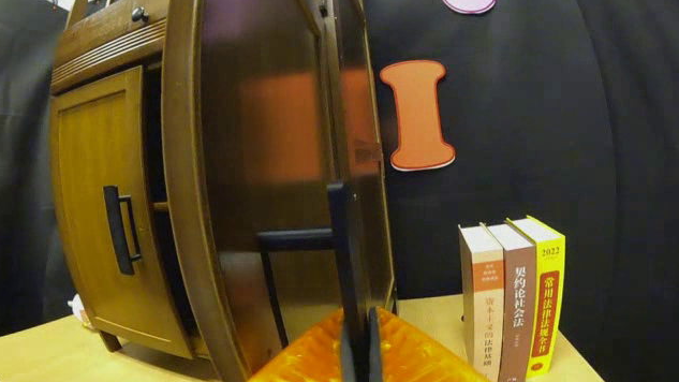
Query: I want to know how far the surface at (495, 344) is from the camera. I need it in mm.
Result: approximately 429 millimetres
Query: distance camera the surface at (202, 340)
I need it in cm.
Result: approximately 49.9 centimetres
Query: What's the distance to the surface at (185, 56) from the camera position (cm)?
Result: approximately 11.8 centimetres
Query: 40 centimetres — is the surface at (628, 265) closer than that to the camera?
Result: no
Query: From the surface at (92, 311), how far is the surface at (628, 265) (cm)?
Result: approximately 135.5 centimetres
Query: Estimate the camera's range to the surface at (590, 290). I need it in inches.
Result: approximately 31.8 inches
